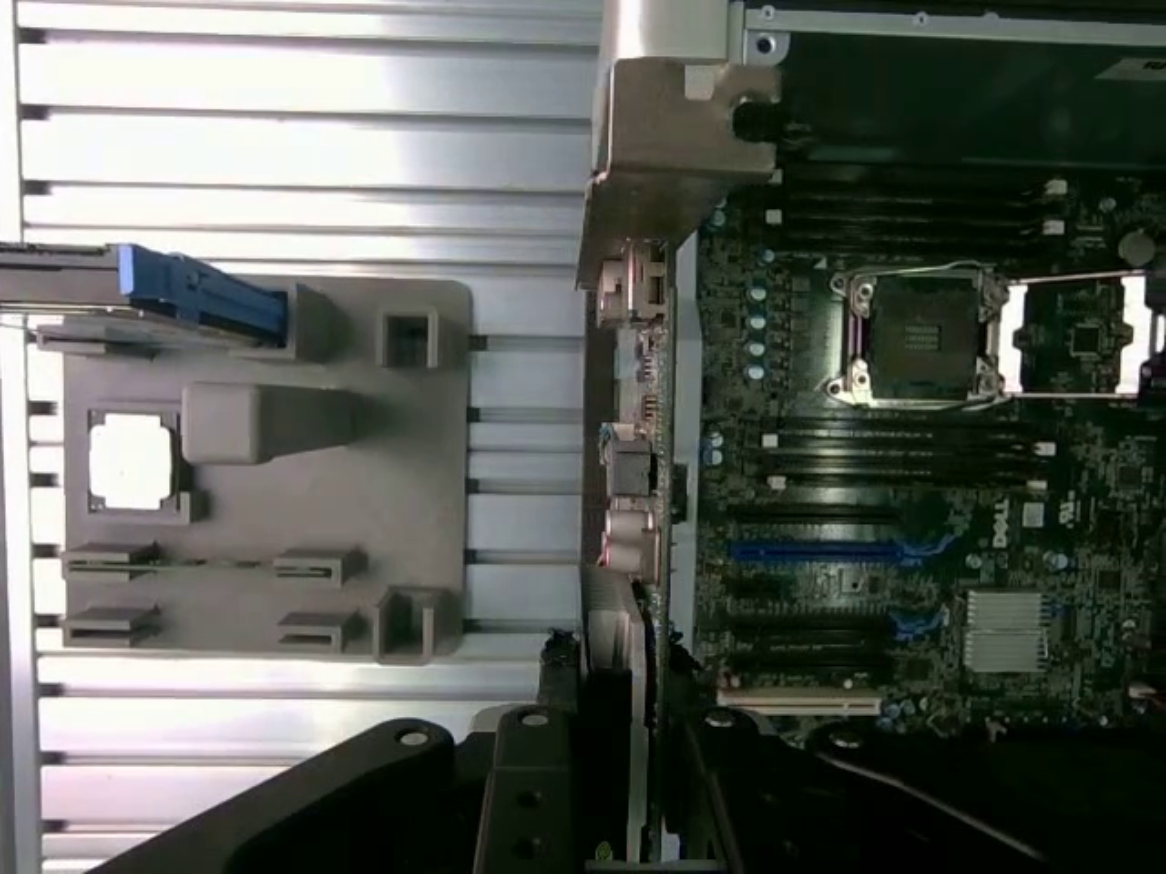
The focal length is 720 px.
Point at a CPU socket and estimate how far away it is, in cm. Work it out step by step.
Position in the image: (920, 335)
Endpoints: (842, 336), (999, 336)
Size in pixels = 999 − 842 = 157 px
True size ≈ 8.3 cm
Depth = focal length × true size ÷ size in pixels = 720 × 8.3 ÷ 157 = 38.1 cm
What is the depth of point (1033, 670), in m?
0.389
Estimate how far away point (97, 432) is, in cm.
37.1
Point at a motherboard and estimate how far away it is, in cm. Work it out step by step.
Position in the image: (933, 538)
Endpoints: (929, 729), (934, 170)
Size in pixels = √((934 − 929)² + (729 − 170)²) = 559 px
True size ≈ 30.4 cm
Depth = focal length × true size ÷ size in pixels = 720 × 30.4 ÷ 559 = 39.2 cm
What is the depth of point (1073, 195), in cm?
38.0
